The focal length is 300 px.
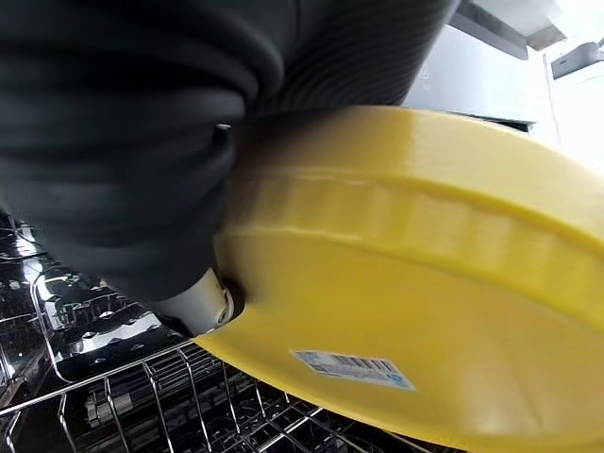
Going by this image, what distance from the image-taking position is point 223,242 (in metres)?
0.10

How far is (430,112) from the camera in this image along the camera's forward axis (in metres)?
0.08

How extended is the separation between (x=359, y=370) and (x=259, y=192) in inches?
4.72

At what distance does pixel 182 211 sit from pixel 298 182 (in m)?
0.03

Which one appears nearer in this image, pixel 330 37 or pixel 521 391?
pixel 330 37

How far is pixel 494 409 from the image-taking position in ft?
0.46

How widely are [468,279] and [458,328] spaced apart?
0.136ft

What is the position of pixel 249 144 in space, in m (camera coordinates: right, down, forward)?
(-0.011, -0.029, 0.087)

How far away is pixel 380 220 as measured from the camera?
70mm

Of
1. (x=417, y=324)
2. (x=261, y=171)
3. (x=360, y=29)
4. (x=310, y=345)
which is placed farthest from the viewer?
(x=310, y=345)

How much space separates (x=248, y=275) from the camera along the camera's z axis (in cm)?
11.1

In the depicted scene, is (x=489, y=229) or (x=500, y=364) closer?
(x=489, y=229)

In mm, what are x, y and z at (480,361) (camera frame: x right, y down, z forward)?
(73, 45, 112)

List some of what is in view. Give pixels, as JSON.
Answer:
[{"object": "yellow dish", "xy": [415, 311]}]

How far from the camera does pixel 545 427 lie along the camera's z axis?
5.50 inches

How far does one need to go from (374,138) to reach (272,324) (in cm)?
10.0

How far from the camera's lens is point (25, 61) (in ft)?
0.13

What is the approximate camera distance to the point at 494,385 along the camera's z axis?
0.407 ft
